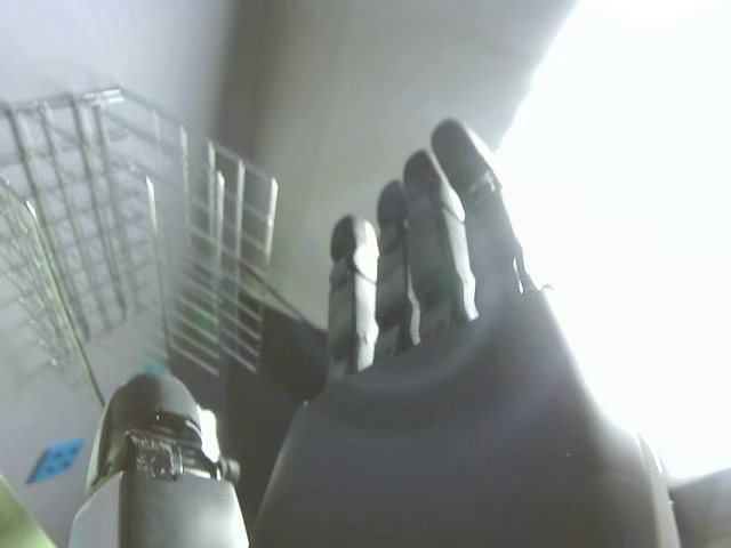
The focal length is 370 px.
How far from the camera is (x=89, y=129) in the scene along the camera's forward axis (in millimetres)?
274

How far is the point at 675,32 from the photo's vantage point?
315 millimetres

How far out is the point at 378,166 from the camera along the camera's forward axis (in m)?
0.435

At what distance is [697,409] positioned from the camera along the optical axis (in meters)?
0.517

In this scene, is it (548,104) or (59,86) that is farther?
(548,104)

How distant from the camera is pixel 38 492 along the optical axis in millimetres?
427

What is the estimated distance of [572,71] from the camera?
0.347m

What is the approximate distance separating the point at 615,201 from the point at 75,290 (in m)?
0.540

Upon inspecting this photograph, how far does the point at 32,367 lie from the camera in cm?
33.8

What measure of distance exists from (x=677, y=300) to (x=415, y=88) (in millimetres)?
395

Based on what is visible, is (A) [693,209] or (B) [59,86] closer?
(B) [59,86]

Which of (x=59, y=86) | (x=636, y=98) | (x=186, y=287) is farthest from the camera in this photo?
(x=186, y=287)

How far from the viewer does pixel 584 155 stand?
381 millimetres

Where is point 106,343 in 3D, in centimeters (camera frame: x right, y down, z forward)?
(-30.5, 6.4, 40.0)

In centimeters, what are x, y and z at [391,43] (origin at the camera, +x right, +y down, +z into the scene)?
(0.4, -24.2, 37.2)

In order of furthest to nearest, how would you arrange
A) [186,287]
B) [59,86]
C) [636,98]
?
[186,287], [636,98], [59,86]

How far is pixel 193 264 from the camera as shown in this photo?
0.458 meters

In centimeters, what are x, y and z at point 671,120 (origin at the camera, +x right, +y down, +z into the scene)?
(27.0, -15.6, 34.7)

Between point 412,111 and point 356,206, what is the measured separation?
12.9 cm

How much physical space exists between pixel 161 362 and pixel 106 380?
0.086m

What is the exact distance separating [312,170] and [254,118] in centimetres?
8.7

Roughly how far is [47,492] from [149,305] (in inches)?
10.78
